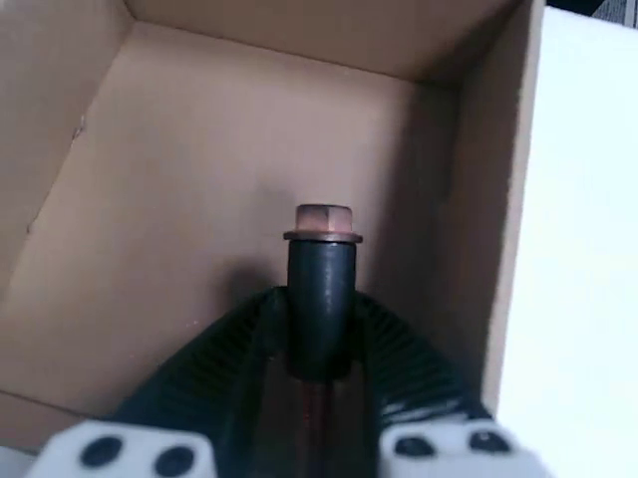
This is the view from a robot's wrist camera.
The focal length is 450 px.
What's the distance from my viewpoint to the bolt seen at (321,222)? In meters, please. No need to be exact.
0.13 meters
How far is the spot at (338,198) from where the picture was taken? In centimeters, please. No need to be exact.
18 centimeters
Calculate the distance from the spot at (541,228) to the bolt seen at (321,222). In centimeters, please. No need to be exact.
9 centimeters
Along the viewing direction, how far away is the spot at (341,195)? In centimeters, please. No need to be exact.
18 centimeters
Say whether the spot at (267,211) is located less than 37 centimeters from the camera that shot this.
yep
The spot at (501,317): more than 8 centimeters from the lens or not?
yep
